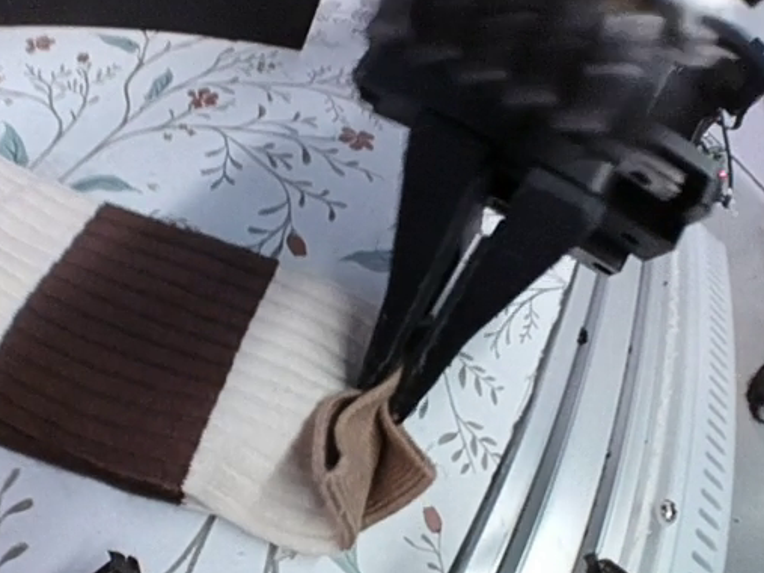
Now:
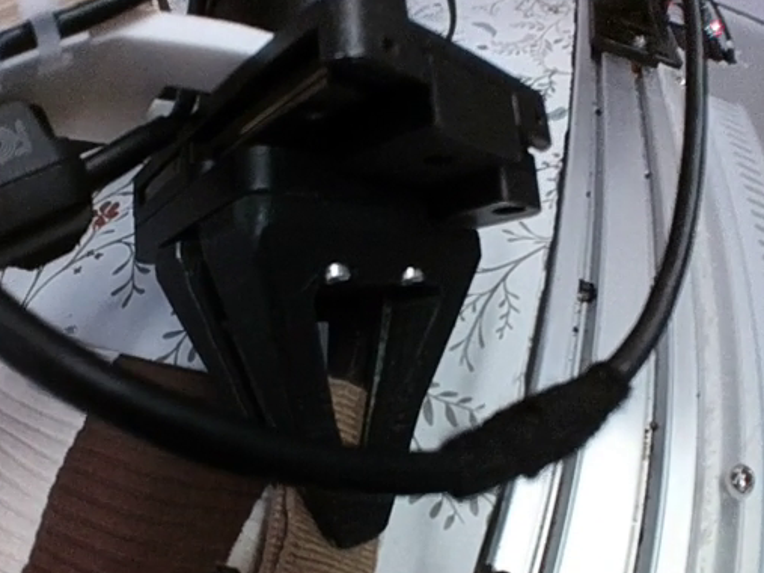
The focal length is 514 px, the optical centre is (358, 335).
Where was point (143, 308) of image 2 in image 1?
[231, 197]
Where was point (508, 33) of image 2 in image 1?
hidden
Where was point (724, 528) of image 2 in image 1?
[649, 543]
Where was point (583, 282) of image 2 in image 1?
[585, 326]
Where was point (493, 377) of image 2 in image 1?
[512, 369]
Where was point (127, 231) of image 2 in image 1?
[224, 124]
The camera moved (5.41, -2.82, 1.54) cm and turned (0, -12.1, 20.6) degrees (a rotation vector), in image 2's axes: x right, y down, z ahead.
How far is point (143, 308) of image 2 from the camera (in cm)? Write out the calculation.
In image 1: (231, 197)
Lens distortion: too large to triangulate
Estimated depth ~ 17.4 cm
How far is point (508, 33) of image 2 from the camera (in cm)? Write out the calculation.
In image 1: hidden, so can't triangulate
Estimated depth ~ 30.8 cm
